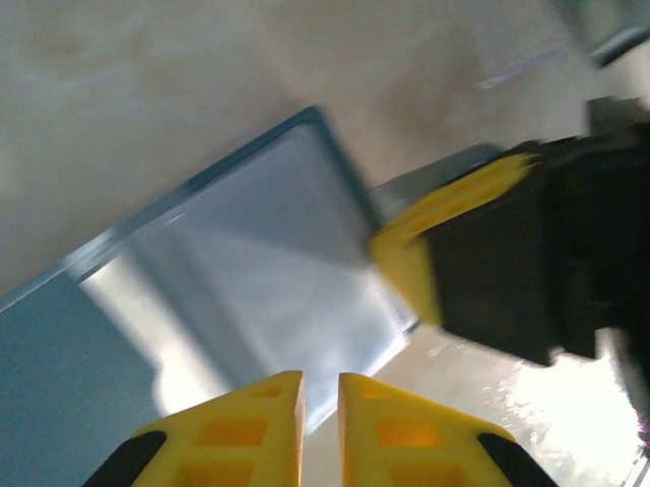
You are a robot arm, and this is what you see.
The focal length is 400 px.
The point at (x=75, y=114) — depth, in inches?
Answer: 4.7 in
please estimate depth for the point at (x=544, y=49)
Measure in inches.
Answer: 8.4 in
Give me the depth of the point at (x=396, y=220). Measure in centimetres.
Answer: 15.5 cm
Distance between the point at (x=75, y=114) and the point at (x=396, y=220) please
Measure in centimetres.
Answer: 11.3 cm
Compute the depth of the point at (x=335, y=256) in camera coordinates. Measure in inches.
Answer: 6.3 in
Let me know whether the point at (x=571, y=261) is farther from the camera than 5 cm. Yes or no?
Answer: Yes
